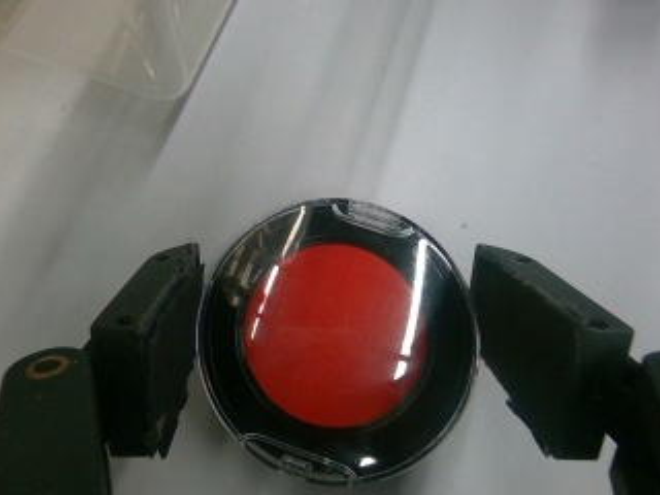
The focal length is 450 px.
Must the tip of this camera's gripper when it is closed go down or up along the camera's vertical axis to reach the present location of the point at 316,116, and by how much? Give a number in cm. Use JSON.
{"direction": "up", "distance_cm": 4.9}

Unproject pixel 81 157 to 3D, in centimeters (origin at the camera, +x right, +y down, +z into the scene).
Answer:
(-7.4, -2.7, 12.9)

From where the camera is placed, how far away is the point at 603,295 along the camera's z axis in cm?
13.3

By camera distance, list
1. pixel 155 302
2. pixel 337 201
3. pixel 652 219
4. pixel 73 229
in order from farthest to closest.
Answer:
1. pixel 652 219
2. pixel 73 229
3. pixel 337 201
4. pixel 155 302

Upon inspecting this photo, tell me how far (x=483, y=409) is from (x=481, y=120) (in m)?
0.088

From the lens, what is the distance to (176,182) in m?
0.130

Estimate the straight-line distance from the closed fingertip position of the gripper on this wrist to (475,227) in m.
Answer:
0.049

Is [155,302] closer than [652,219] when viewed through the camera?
Yes

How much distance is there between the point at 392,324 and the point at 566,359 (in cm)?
3.0

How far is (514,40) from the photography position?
161 millimetres

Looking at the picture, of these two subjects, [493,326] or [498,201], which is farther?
[498,201]

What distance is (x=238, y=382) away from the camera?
82mm

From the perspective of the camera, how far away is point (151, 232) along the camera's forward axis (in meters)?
0.124

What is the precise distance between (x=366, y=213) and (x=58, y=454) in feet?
0.218

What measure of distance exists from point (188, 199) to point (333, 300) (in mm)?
63

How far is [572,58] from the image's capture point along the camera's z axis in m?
0.160

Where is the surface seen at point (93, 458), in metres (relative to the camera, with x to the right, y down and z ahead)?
(-0.026, 0.023, 0.047)

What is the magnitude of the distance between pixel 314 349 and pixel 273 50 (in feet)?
0.355

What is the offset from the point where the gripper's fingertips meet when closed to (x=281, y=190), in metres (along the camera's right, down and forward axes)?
(-0.016, -0.024, 0.019)

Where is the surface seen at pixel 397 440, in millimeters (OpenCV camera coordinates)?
(12, 35, 81)

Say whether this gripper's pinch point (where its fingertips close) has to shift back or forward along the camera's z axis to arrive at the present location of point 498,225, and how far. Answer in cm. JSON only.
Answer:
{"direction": "forward", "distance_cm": 2.3}

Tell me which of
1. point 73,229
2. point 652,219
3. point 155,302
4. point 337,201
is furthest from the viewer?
point 652,219

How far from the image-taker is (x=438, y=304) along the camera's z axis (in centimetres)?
8.9

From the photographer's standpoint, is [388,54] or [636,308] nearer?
[636,308]

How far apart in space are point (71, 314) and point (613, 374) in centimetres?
11.9

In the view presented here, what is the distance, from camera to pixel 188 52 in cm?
14.6

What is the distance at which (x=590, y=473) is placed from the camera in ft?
0.339
